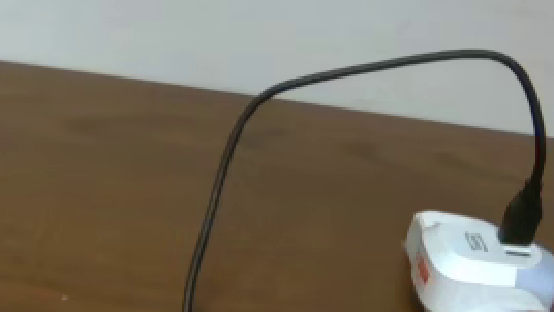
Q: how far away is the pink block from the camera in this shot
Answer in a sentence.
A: I can't tell, because I don't see any pink block.
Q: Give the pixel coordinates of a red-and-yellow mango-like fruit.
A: I can't tell, because I don't see any red-and-yellow mango-like fruit.
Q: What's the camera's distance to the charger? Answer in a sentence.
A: The camera depth at the charger is 342 mm.
